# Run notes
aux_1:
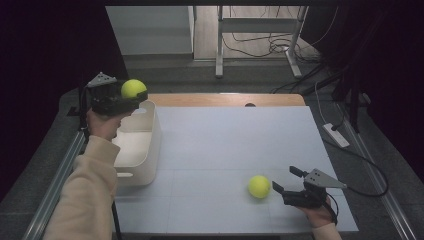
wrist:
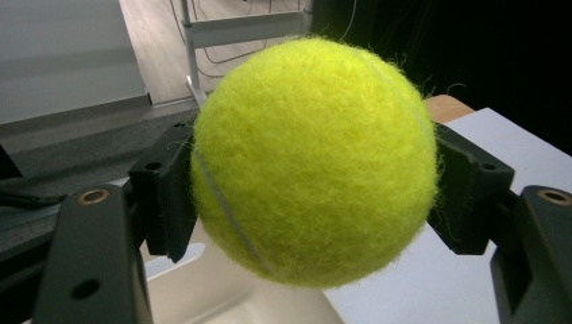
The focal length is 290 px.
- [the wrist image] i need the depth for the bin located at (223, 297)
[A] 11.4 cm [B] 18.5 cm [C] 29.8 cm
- [C] 29.8 cm
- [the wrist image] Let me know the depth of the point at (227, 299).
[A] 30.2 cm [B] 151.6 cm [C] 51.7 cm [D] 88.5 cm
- [A] 30.2 cm
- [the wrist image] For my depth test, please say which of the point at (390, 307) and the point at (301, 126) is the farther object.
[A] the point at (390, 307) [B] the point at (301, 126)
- [A] the point at (390, 307)
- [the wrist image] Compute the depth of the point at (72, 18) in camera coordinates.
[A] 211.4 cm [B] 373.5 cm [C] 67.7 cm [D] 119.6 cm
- [D] 119.6 cm
